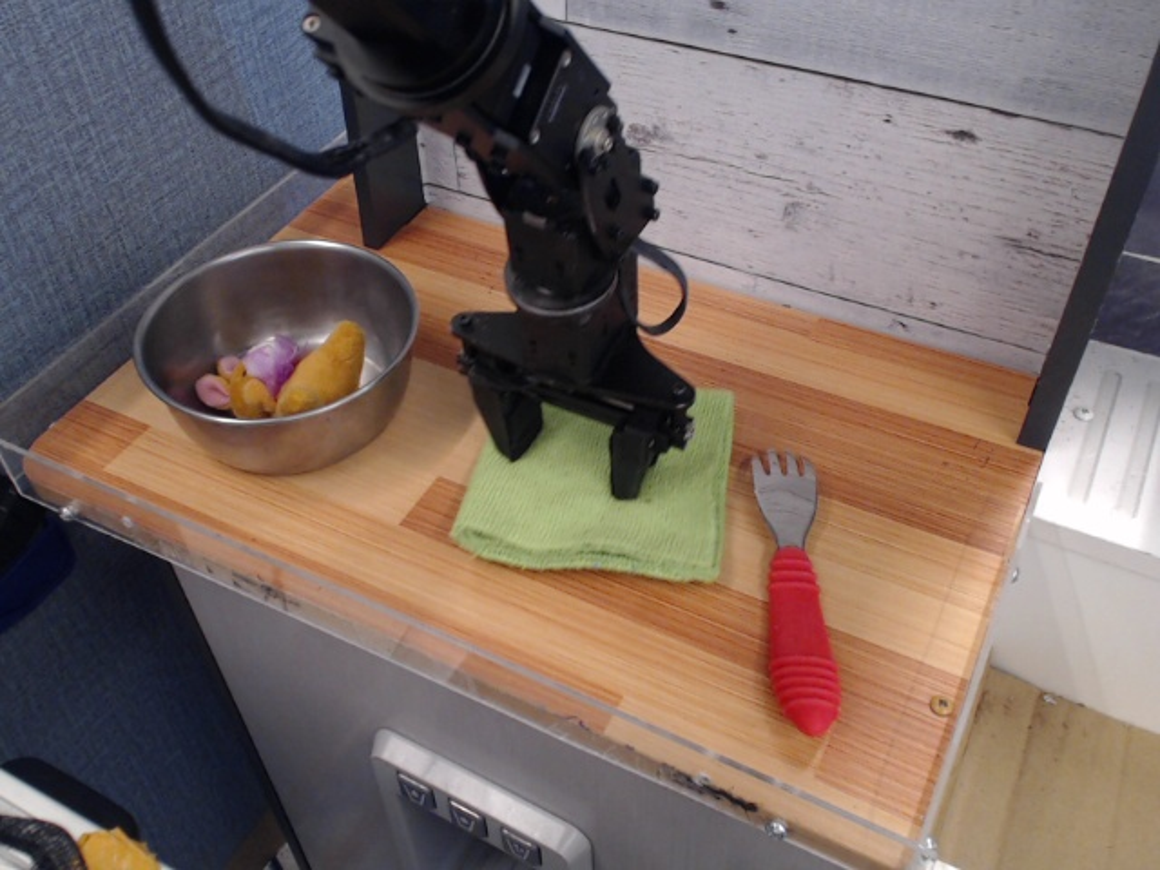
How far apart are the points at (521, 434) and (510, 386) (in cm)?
3.4
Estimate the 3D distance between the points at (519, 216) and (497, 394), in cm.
9.8
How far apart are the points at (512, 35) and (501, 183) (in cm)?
11.1
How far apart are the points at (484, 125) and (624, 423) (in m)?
0.160
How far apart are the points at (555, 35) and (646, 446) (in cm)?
17.1
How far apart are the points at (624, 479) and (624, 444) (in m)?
0.024
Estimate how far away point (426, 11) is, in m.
0.243
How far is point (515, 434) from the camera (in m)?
0.471
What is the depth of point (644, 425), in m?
0.420
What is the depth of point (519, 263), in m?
0.380
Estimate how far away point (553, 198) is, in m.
0.362
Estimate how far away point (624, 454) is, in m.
0.430
